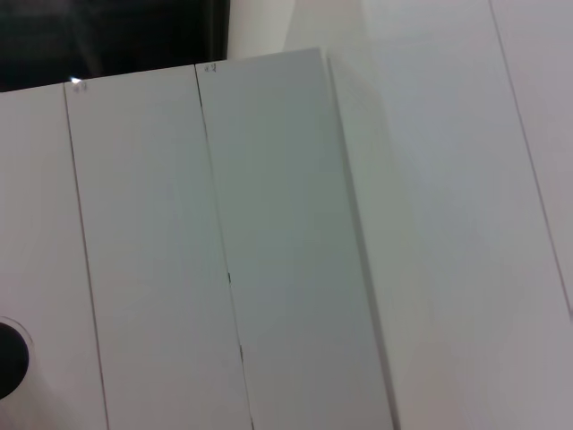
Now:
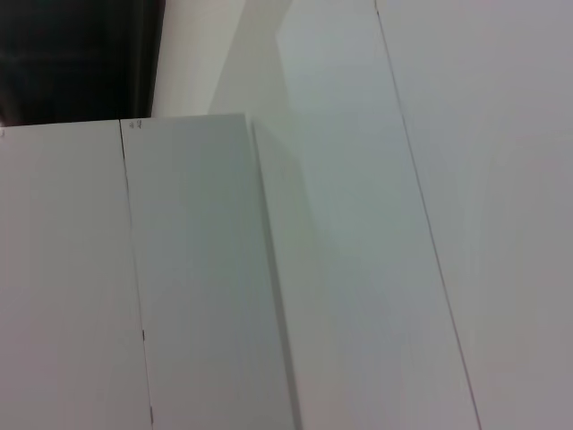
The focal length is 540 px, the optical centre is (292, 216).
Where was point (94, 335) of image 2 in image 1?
[184, 278]
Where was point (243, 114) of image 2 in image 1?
[318, 47]
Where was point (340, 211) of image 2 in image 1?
[426, 147]
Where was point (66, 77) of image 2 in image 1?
[144, 25]
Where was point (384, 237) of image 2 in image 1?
[477, 174]
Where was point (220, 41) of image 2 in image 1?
out of view
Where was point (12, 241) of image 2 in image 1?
[103, 190]
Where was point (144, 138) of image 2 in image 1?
[219, 81]
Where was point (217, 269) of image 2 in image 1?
[297, 212]
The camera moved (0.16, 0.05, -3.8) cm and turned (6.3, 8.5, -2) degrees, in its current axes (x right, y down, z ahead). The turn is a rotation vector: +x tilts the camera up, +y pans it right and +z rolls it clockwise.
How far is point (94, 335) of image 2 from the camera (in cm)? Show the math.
Match in image 1: (184, 278)
Lens distortion: small
With the camera's turn undone = (184, 278) rotated by (-6.3, -8.5, 2) degrees = (91, 338)
Disparity in x = 91 - 94 = -3 px, too small to triangulate
Estimated depth ≈ 129.1 cm
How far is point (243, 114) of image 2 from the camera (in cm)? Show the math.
Match in image 1: (318, 47)
Lens distortion: small
With the camera's turn undone = (318, 47) rotated by (-6.3, -8.5, 2) degrees = (243, 110)
Disparity in y = 110 - 114 = -4 px, too small to triangulate
Estimated depth ≈ 151.9 cm
